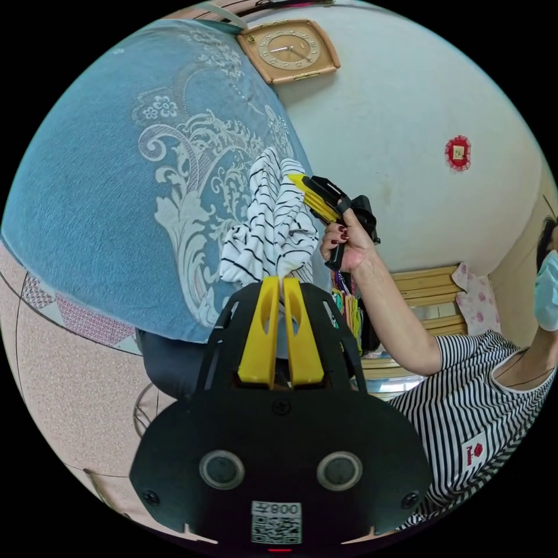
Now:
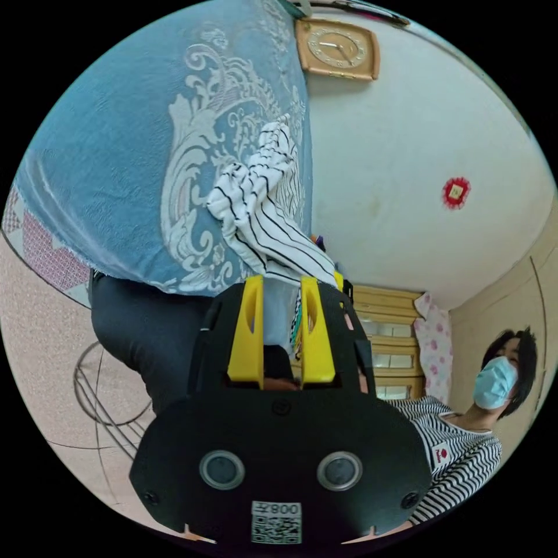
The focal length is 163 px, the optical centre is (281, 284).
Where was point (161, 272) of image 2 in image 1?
[200, 336]
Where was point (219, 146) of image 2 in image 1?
[213, 219]
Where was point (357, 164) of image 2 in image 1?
[354, 156]
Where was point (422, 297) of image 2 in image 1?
[459, 269]
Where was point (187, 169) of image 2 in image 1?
[193, 259]
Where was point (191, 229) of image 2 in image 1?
[213, 303]
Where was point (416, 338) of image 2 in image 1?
[461, 314]
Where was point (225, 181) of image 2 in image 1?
[229, 249]
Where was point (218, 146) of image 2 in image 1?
[212, 220]
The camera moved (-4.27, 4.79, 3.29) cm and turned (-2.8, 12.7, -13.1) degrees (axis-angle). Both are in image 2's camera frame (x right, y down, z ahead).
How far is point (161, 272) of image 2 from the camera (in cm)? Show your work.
Same point in image 1: (200, 336)
Lens distortion: too large to triangulate
Depth ≈ 15.7 cm
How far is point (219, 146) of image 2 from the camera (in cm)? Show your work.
Same point in image 1: (213, 219)
Lens distortion: too large to triangulate
Depth ≈ 16.3 cm
